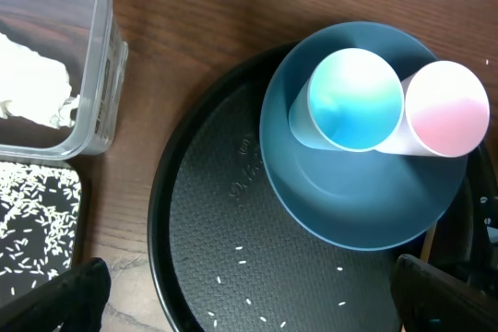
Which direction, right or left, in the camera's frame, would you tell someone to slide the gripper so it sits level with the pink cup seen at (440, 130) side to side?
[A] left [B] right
B
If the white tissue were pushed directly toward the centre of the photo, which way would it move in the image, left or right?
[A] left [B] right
B
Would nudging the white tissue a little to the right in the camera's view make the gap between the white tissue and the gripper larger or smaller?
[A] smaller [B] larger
A
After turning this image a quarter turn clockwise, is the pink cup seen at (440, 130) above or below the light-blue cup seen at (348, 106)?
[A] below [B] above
A
